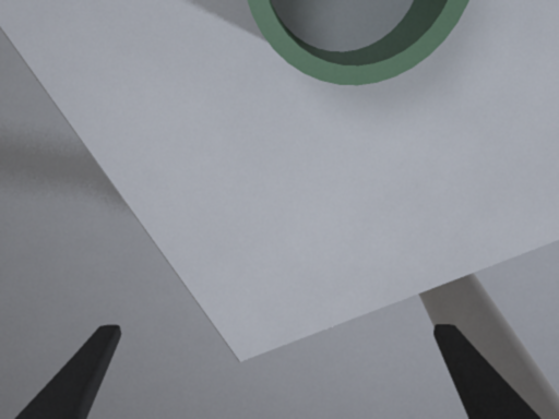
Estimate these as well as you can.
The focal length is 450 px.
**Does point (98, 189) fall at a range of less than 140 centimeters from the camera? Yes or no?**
yes

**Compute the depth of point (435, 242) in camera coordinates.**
28.4 centimeters

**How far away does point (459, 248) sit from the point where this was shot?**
28.6 centimeters

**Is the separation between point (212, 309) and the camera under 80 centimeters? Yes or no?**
yes

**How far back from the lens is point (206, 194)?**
26.9 centimeters

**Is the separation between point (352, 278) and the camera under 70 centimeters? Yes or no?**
yes

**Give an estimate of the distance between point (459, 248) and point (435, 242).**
1.6 centimeters

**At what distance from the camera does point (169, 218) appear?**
27.6 centimeters

